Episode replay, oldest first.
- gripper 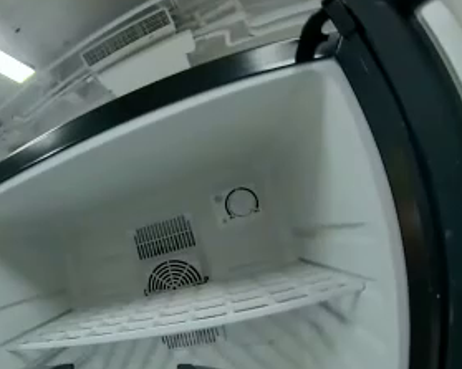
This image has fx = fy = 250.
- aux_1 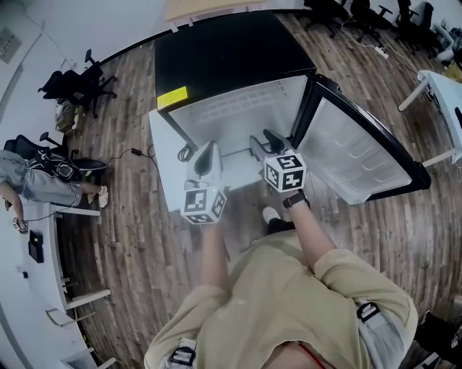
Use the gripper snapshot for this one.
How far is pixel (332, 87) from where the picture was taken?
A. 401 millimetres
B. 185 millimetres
B. 185 millimetres
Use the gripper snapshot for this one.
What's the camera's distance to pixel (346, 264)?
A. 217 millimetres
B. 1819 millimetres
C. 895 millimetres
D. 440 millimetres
A. 217 millimetres
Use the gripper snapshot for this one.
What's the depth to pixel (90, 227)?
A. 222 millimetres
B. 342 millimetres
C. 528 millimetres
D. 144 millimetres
B. 342 millimetres
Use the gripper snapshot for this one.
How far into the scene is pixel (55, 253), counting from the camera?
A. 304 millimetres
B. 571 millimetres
A. 304 millimetres
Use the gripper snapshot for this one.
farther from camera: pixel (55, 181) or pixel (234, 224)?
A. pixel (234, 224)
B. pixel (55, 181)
A. pixel (234, 224)
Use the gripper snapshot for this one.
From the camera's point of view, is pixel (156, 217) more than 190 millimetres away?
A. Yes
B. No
A. Yes
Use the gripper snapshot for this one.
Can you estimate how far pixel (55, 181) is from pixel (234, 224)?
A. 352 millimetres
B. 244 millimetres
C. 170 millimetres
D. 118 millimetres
B. 244 millimetres
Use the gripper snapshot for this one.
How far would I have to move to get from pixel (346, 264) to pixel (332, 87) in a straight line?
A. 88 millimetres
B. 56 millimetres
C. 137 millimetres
C. 137 millimetres
